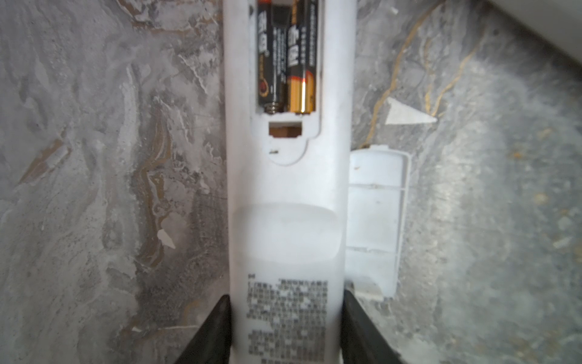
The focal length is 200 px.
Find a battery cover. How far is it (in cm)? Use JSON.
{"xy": [374, 220], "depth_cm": 9.0}
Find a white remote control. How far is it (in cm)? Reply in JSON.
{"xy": [288, 195], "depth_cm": 7.5}
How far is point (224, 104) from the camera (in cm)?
9.8
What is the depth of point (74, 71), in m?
0.114
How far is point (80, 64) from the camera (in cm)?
11.3
